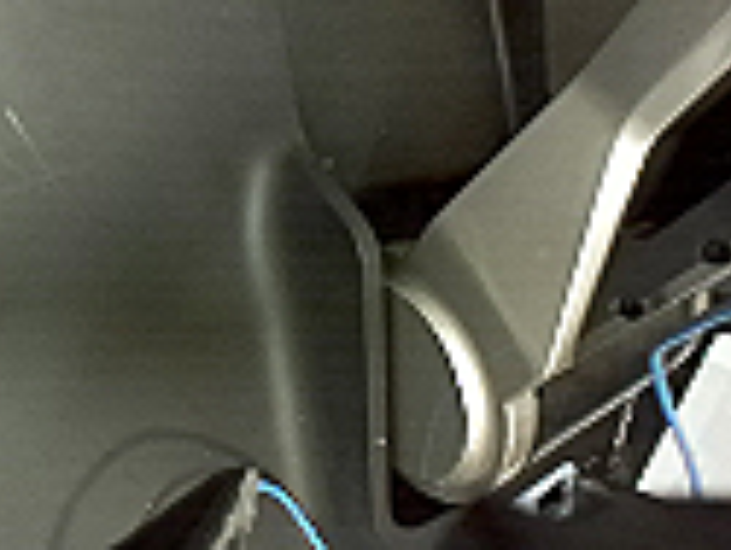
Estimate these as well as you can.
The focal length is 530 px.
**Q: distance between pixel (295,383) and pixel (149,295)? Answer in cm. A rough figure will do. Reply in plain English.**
The distance separating pixel (295,383) and pixel (149,295) is roughly 8 cm.

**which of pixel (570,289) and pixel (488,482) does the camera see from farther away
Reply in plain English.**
From the camera's viewpoint, the farther of pixel (570,289) and pixel (488,482) is pixel (488,482).

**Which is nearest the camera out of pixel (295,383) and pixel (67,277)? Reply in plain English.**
Weighing pixel (295,383) against pixel (67,277) for camera distance, the nearer is pixel (67,277).

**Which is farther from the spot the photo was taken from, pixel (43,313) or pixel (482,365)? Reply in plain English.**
Of pixel (43,313) and pixel (482,365), the more distant from the viewpoint is pixel (482,365).

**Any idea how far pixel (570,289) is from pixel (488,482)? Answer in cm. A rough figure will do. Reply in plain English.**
The straight-line distance between pixel (570,289) and pixel (488,482) is 9 cm.

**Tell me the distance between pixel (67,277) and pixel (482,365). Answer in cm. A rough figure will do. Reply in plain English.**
The estimated distance from pixel (482,365) to pixel (67,277) is 16 cm.

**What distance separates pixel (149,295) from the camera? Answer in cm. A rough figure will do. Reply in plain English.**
The estimated depth of pixel (149,295) from the camera is 21 cm.

